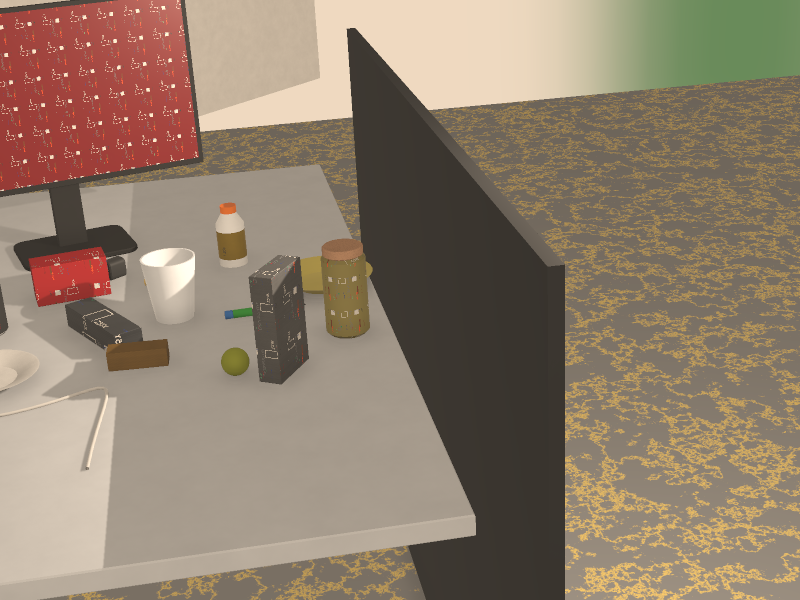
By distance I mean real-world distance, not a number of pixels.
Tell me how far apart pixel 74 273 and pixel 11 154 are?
0.32m

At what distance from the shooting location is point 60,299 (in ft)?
7.03

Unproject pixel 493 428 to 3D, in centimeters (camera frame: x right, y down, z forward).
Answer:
(13.2, 18.1, 170.9)

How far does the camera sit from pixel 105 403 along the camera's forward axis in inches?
69.37

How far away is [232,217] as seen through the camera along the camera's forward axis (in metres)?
2.24

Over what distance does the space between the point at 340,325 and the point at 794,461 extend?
1.59 metres

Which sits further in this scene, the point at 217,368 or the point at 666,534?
the point at 666,534

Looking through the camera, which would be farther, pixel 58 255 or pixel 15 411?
pixel 58 255

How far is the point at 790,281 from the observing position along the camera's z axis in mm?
4109

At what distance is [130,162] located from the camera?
2394mm

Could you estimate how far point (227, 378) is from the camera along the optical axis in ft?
6.00

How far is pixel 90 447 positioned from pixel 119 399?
15.0cm

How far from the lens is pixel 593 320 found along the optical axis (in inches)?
153.30

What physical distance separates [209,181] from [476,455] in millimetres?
1210

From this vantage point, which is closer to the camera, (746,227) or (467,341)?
(467,341)

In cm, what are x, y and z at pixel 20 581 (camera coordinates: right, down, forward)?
(-43.0, 31.9, 137.1)

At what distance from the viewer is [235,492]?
4.998 ft
